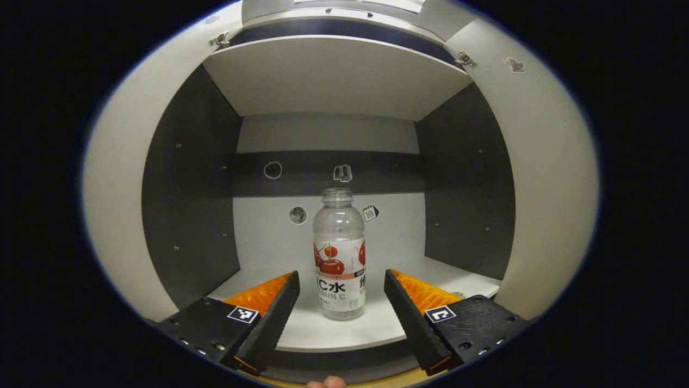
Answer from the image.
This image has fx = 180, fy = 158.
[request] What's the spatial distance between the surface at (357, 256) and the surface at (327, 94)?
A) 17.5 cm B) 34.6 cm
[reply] B)
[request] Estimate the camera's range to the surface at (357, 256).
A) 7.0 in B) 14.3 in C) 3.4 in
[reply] A)
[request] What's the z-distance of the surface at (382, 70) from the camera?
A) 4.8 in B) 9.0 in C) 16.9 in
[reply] B)
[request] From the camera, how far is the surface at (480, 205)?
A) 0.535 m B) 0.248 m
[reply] B)
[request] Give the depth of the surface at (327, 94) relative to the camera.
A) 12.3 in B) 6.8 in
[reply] A)
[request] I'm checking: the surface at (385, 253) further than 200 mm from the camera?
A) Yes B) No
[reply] A)
